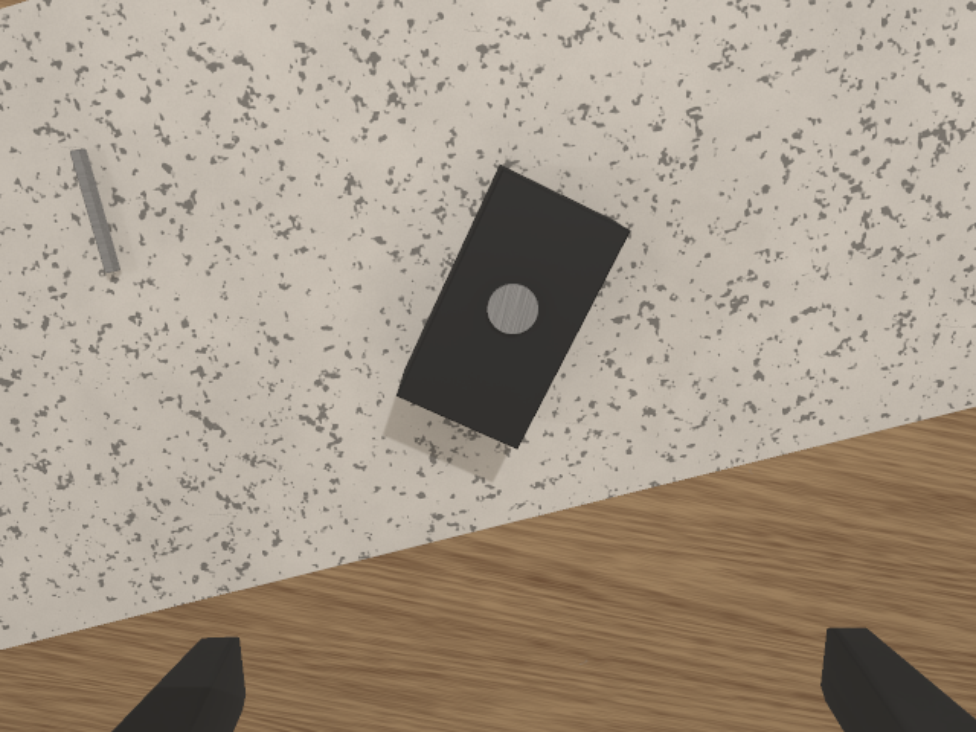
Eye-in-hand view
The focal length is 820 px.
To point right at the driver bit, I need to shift 15.5 centimeters to the left and 3.9 centimeters up.
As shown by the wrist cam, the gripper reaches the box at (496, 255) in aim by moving up.
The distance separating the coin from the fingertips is 19.2 centimeters.
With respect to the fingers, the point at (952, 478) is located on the right.
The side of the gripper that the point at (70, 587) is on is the left.
